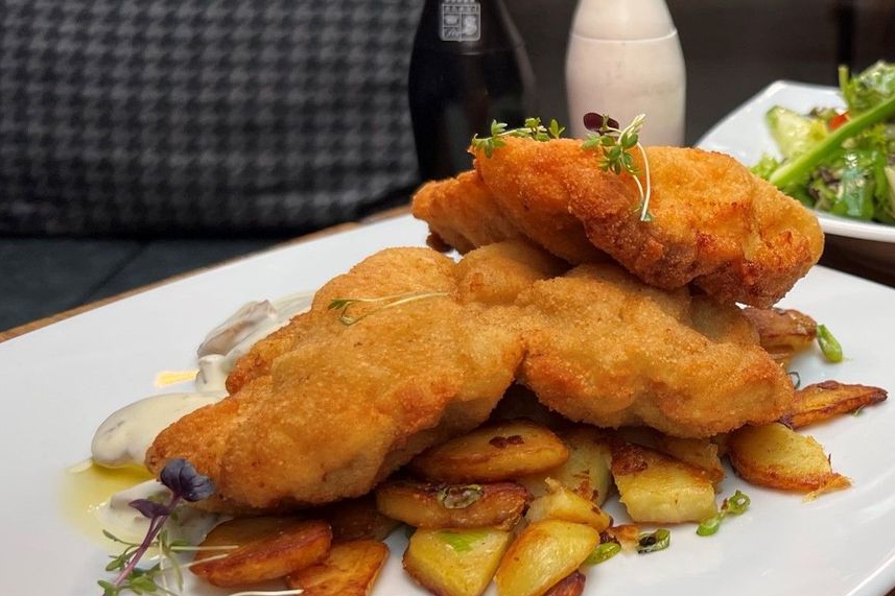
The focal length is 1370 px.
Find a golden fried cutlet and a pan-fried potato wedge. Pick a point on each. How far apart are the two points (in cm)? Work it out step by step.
Golden fried cutlet: pixel (463, 372), depth ≈ 33.0 cm
Pan-fried potato wedge: pixel (452, 503), depth ≈ 32.3 cm
Offset across the image ≈ 3.1 cm
Depth offset = 33.0 − 32.3 = 0.7 cm
Straight-line distance = √(offset across the image² + depth offset²) = √(3.1² + 0.7²) = 3.2 cm
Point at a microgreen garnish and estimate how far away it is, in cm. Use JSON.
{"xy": [167, 558], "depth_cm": 31.9}
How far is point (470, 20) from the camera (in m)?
0.610
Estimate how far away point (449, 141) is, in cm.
63.4
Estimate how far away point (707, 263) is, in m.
0.355
